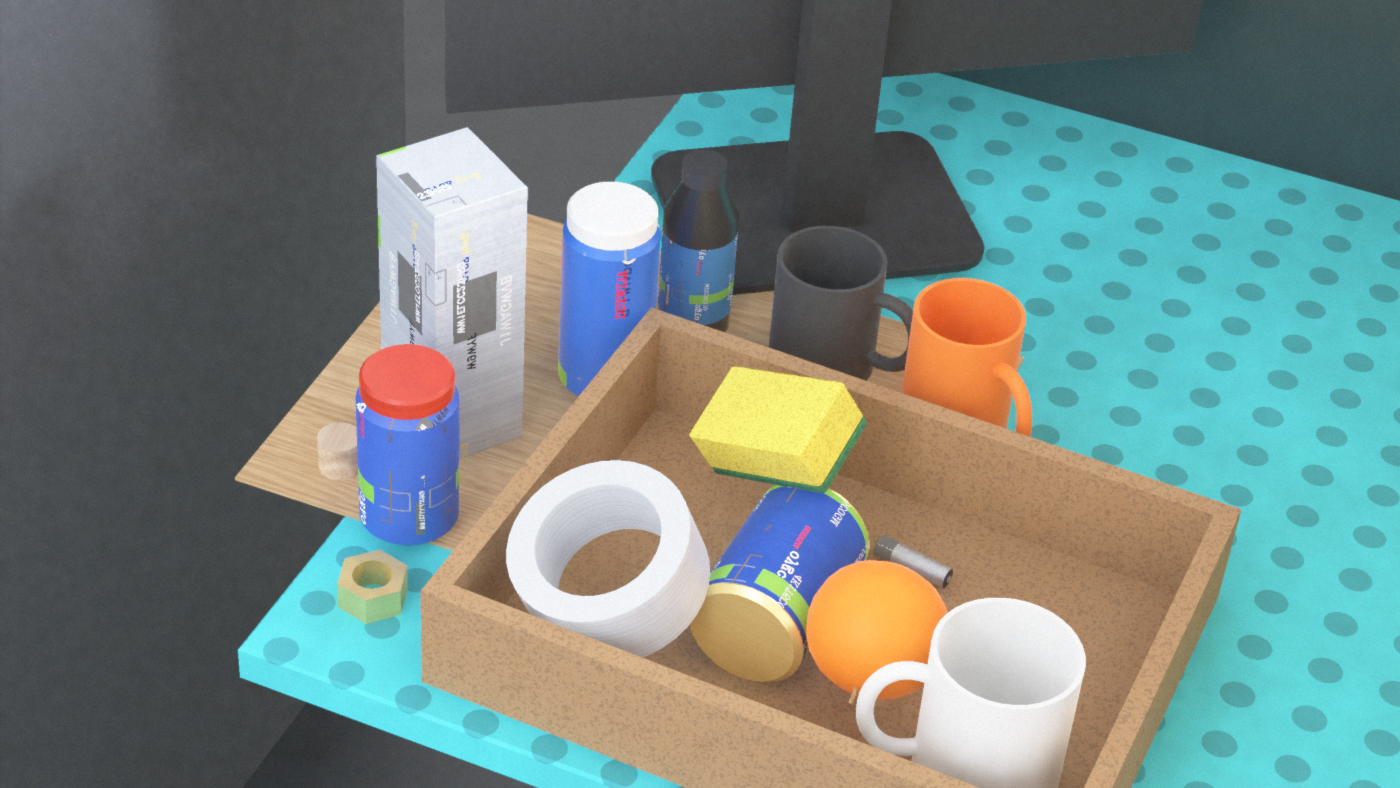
- the nut at (x=372, y=574) depth estimate: 1.6 metres
- measured depth of the box at (x=458, y=274): 1.6 metres
- estimated depth of the mug at (x=994, y=669): 1.5 metres
